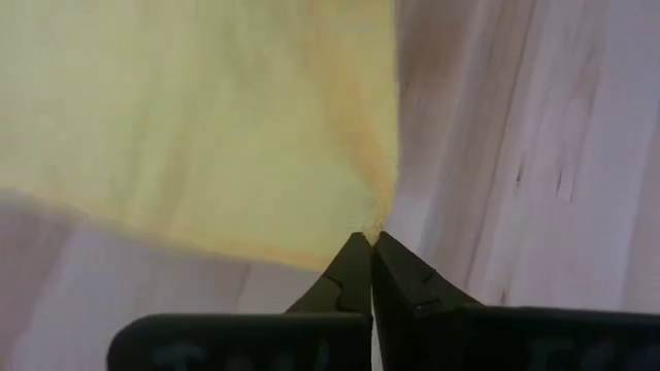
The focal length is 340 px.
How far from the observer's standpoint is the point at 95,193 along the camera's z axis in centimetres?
17.3

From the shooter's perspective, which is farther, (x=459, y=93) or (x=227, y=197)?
(x=459, y=93)

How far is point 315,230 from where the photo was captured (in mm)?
179

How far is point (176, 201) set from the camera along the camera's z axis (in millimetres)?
176

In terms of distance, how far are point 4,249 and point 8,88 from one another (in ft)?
0.277

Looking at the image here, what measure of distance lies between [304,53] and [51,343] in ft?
0.659

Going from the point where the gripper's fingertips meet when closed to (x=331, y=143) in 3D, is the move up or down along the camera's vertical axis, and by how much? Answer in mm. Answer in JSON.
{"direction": "up", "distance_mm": 42}

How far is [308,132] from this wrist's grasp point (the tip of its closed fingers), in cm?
9.1

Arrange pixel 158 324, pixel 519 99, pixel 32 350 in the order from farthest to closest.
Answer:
1. pixel 519 99
2. pixel 32 350
3. pixel 158 324

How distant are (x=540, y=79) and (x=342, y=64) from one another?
12.9cm

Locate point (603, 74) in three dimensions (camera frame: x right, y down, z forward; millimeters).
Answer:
(178, -74, 216)

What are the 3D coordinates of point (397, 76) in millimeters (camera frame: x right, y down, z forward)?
(40, -67, 201)

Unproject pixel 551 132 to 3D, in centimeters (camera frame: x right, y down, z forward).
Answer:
(13.8, -3.5, 20.8)

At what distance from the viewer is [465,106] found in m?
0.204

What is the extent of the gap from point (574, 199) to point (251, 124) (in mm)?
200

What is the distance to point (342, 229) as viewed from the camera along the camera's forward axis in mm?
179

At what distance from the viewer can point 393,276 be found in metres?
0.072

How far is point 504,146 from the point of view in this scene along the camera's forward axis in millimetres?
203

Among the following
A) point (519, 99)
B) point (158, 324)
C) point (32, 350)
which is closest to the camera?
point (158, 324)

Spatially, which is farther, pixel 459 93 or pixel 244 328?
pixel 459 93

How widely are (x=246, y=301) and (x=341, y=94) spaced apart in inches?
4.95

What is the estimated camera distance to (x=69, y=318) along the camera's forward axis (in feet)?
0.550

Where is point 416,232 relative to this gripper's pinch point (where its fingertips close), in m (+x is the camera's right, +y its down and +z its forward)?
(0.038, 0.007, 0.082)

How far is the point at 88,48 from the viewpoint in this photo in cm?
18.0

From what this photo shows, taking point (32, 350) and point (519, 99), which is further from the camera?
point (519, 99)

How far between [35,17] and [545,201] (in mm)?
310

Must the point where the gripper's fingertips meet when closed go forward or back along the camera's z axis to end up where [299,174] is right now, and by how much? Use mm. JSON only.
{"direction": "forward", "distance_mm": 70}
